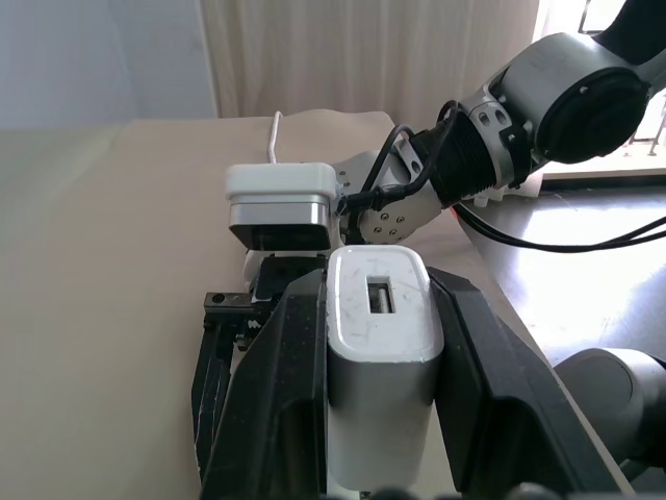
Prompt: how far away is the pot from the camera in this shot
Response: I can't tell, because I don't see any pot.

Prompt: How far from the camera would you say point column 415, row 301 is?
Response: It's about 8.1 cm away.

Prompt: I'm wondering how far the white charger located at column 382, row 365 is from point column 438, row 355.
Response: Around 1.1 cm, point to point.

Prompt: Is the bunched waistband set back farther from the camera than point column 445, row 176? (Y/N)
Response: I don't see the bunched waistband anywhere in the frame.

